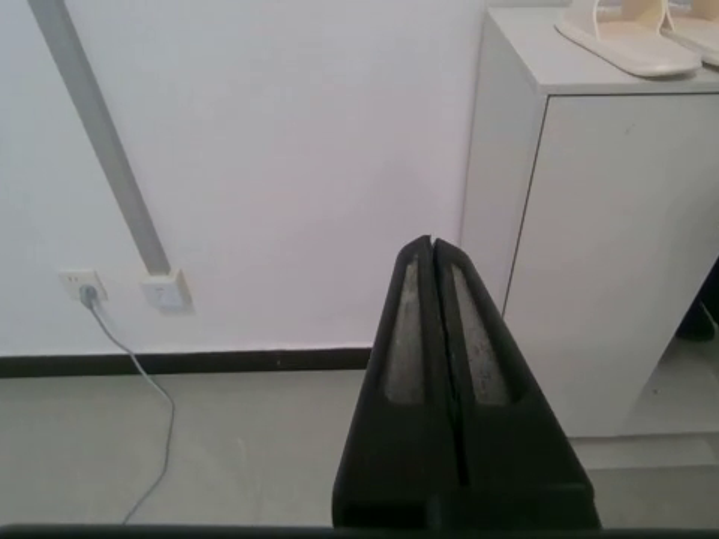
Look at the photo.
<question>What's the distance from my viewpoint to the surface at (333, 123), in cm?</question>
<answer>78.2</answer>
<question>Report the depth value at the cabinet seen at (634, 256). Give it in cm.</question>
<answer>58.0</answer>
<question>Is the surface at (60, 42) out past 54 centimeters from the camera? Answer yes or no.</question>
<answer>yes</answer>
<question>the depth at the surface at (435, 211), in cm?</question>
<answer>88.2</answer>
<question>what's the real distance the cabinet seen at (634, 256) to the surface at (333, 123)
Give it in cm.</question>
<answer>48.0</answer>
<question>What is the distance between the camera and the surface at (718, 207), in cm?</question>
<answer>53.6</answer>
